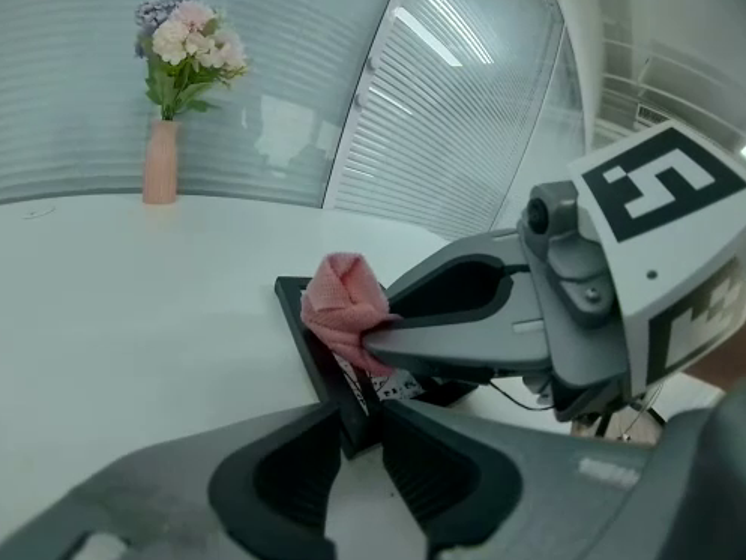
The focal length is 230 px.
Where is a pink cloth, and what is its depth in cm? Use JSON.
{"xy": [344, 301], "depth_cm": 12.5}
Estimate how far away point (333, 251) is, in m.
0.331
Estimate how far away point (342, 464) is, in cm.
9.7
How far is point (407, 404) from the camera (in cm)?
9.9
